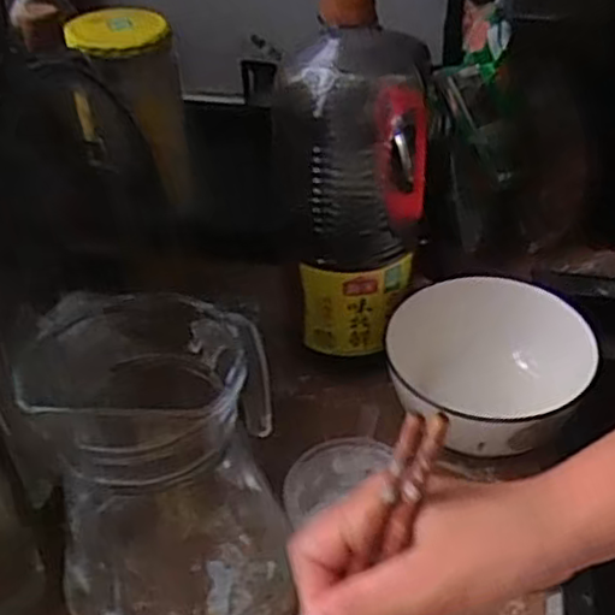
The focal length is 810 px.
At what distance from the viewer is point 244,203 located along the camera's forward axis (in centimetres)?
83.8

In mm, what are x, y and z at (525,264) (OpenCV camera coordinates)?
(213, -42, 775)

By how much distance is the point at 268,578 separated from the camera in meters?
0.51

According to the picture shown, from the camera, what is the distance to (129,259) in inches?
27.93

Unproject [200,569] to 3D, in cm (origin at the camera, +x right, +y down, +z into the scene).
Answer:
(-6.8, 17.1, 53.2)

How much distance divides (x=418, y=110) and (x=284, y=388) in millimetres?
244

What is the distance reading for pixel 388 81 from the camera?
1.856 feet

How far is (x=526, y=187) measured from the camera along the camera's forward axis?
0.74m

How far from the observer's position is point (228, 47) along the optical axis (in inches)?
36.12

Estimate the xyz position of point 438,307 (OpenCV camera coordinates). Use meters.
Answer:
(0.103, 0.001, 0.622)

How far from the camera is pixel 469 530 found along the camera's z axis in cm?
30.5

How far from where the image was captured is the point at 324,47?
530mm

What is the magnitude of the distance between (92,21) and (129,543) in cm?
43.3

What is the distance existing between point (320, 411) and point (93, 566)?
0.20m

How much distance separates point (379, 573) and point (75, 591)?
27.4cm

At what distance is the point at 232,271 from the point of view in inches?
29.54

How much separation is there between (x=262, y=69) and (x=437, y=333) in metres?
0.39

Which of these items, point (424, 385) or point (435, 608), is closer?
point (435, 608)

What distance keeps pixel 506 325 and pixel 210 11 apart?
17.99 inches
